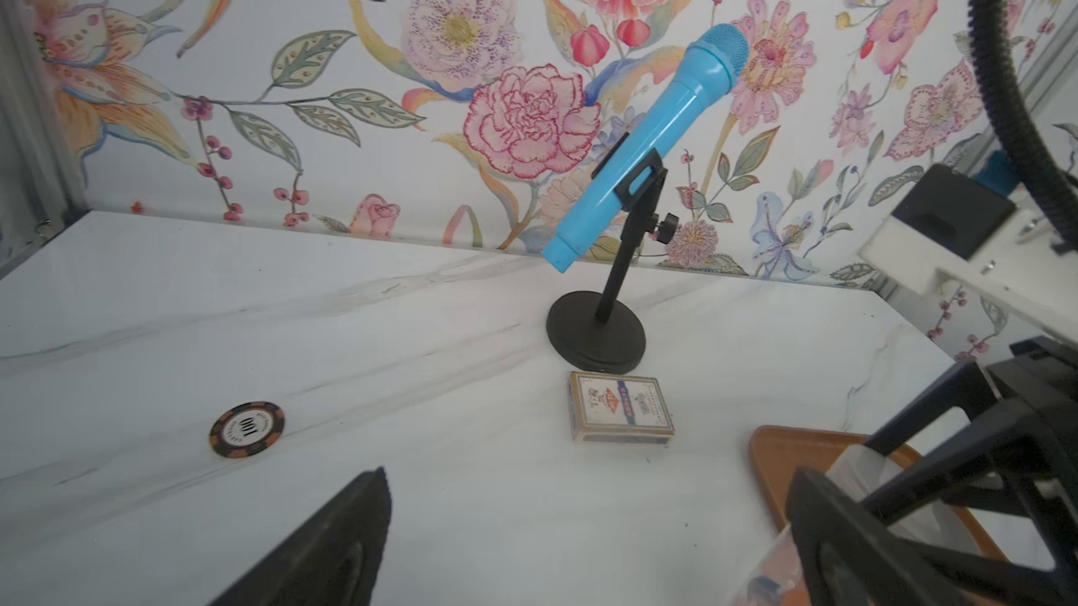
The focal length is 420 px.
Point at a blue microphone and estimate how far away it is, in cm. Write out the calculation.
Location: (718, 54)
Opposite edges: (557, 269), (738, 29)
Apparent size = sqrt((738 - 557)^2 + (269 - 29)^2) = 301 px
Physical size: about 23.1 cm
Distance = focal length * physical size / apparent size = 420 * 23.1 / 301 = 32.2 cm
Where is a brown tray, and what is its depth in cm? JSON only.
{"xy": [780, 447], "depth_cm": 40.7}
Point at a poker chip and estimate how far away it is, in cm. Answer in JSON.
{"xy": [246, 429], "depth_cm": 28.4}
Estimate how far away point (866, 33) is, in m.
0.556
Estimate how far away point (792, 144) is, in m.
0.617
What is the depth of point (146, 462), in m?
0.254
